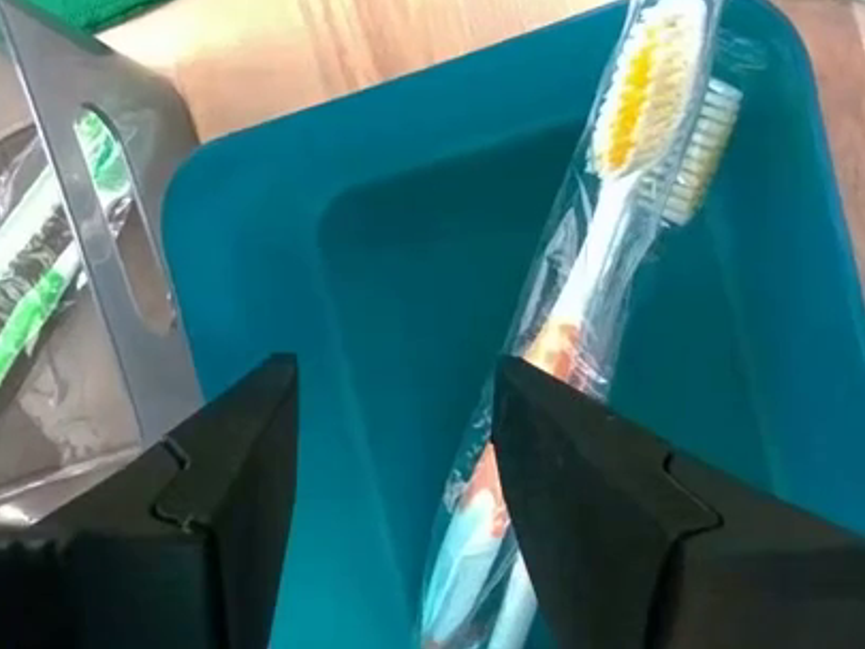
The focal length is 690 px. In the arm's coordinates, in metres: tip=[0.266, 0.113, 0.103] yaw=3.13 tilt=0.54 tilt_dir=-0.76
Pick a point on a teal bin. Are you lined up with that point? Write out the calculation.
Teal bin: at (357, 212)
Spot straight below the gripper: (511, 348)
Error right in the picture ~ -0.043 m
Error up in the picture ~ 0.040 m
Picture right, in the arm's axes = (cos(yaw), sin(yaw)) = (cos(3.13), sin(3.13)) = (-1.000, 0.012)
Picture up, in the arm's axes = (-sin(yaw), cos(yaw)) = (-0.012, -1.000)
Move = error right * picture right + error up * picture up = -0.043 * (-1.000, 0.012) + 0.040 * (-0.012, -1.000) = (0.043, -0.041) m
New position = tip + move = (0.266, 0.113) + (0.043, -0.041) = (0.309, 0.072) m
Length of the move = sqrt(0.043**2 + (-0.041)**2) = 0.059 m
Lined up (within 0.02 m)? 0.059 >= 0.02, so no
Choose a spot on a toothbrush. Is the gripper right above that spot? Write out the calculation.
Toothbrush: at (646, 101)
Spot straight below the gripper: (511, 348)
Error right in the picture ~ 0.036 m
Error up in the picture ~ 0.049 m
Picture right, in the arm's axes = (cos(yaw), sin(yaw)) = (cos(3.13), sin(3.13)) = (-1.000, 0.012)
Picture up, in the arm's axes = (-sin(yaw), cos(yaw)) = (-0.012, -1.000)
Move = error right * picture right + error up * picture up = 0.036 * (-1.000, 0.012) + 0.049 * (-0.012, -1.000) = (-0.037, -0.049) m
New position = tip + move = (0.266, 0.113) + (-0.037, -0.049) = (0.229, 0.064) m
Length of the move = sqrt((-0.037)**2 + (-0.049)**2) = 0.061 m
Lined up (within 0.02 m)? 0.061 >= 0.02, so no
